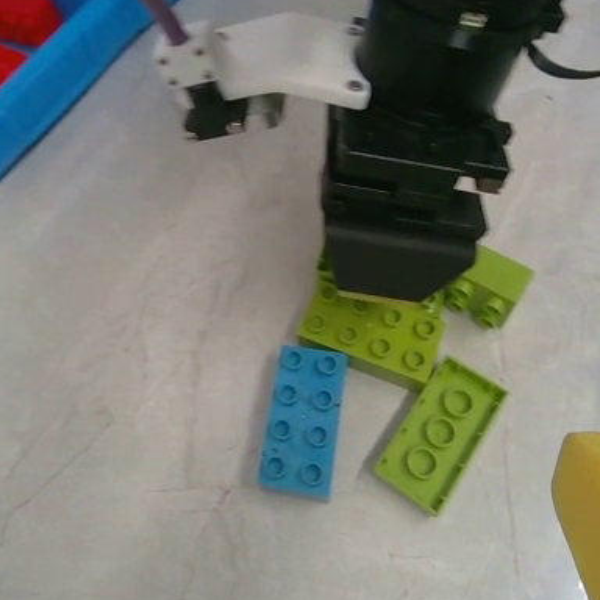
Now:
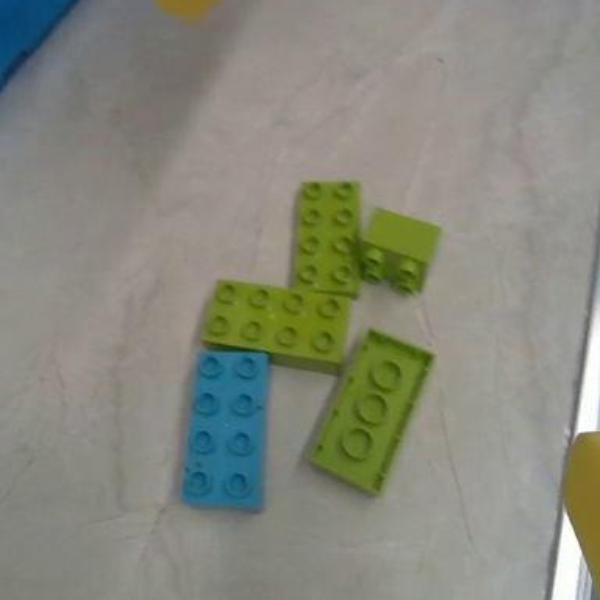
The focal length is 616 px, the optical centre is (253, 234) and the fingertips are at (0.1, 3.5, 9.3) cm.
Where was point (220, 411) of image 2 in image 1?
[299, 403]
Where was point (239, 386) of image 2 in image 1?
[320, 383]
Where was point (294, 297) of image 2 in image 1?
[393, 312]
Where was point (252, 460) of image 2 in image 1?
[327, 453]
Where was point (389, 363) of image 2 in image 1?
[461, 391]
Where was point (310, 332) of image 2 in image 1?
[402, 347]
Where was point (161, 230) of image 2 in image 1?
[253, 225]
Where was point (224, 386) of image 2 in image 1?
[305, 381]
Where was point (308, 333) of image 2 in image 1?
[401, 348]
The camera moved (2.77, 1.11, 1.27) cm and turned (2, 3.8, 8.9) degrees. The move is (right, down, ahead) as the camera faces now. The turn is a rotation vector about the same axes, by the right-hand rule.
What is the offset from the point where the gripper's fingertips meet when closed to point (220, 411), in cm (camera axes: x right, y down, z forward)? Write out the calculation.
In image 1: (299, 403)
Lens distortion: small
Without the rotation = (299, 403) rotated by (-2, -3.8, -8.9) degrees = (286, 419)
Parallax in x = 286 - 220 = 66 px
Pixels from centre = 286 - 253 = 33 px
Depth = (focal length * move right - pixels from centre * move ahead) / parallax = (616 * 2.77 - 33 * 1.27) / 66 = (1706.32 - 41.91) / 66 = 1664.41 / 66 = 25.2 cm
Right of the camera = (x - centre x) * depth / focal length = (220 - 253) * 25.2 / 616 = -1.4 cm
Down from the camera = (y - centre y) * depth / focal length = (411 - 234) * 25.2 / 616 = 7.2 cm
Offset = (right, down, depth) - fingertips = (-1.4, 7.2, 25.2) - (0.1, 3.5, 9.3) = (-1.5, 3.7, 15.9) cm
Would the fingertips close on that exact spot? no
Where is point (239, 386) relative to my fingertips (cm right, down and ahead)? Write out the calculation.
In image 1: (320, 383)
Lens distortion: small
Without the rotation = (320, 383) rotated by (-2, -3.8, -8.9) degrees = (303, 396)
Parallax in x = 303 - 239 = 64 px
Pixels from centre = 303 - 253 = 50 px
Depth = (focal length * move right - pixels from centre * move ahead) / parallax = (616 * 2.77 - 50 * 1.27) / 64 = (1706.32 - 63.5) / 64 = 1642.82 / 64 = 25.7 cm
Right of the camera = (x - centre x) * depth / focal length = (239 - 253) * 25.7 / 616 = -0.6 cm
Down from the camera = (y - centre y) * depth / focal length = (386 - 234) * 25.7 / 616 = 6.3 cm
Offset = (right, down, depth) - fingertips = (-0.6, 6.3, 25.7) - (0.1, 3.5, 9.3) = (-0.7, 2.8, 16.4) cm
Would the fingertips close on that exact spot? no
